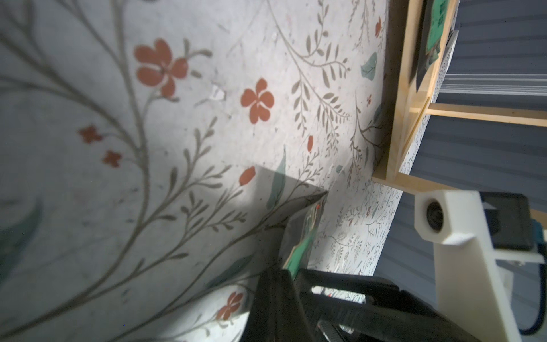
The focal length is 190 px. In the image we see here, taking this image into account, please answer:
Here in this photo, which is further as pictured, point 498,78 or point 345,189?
point 498,78

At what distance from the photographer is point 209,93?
6.2 centimetres

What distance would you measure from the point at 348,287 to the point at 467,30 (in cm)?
67.3

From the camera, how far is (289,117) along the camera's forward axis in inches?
3.74

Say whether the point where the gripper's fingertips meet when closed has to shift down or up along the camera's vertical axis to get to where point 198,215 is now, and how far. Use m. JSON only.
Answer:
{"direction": "up", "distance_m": 0.035}

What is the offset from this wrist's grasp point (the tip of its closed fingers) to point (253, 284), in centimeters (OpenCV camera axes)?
(-1.1, 1.1, 1.6)

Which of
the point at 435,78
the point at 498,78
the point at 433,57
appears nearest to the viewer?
the point at 433,57

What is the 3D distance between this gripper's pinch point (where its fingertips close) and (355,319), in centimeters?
4.8

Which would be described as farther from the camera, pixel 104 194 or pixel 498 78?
pixel 498 78

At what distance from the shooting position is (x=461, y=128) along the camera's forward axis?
59.1 cm

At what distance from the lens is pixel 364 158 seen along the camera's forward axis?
0.676 ft

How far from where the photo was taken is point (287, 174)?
0.107 m

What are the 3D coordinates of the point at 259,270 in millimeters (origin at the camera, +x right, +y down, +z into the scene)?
(-8, 55, 113)

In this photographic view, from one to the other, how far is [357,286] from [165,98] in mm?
169

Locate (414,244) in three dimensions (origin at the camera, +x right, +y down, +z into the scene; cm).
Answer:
(43.8, 21.4, 59.1)

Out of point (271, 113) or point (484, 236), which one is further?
point (484, 236)

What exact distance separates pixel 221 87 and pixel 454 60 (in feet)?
2.605

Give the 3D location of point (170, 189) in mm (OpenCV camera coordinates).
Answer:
(-33, 5, 61)

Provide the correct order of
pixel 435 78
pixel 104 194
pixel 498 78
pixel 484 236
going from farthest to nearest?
pixel 498 78 → pixel 435 78 → pixel 484 236 → pixel 104 194

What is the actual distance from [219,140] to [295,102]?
4.5cm

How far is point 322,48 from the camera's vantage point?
10.0 cm

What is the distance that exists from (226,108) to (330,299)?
10.6cm

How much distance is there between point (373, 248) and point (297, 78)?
1.525ft

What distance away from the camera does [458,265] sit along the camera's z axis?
11.9cm

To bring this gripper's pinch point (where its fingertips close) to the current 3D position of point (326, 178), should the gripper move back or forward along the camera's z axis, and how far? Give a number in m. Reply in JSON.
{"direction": "forward", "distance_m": 0.052}

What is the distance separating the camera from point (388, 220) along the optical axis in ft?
1.646

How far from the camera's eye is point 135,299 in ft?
0.204
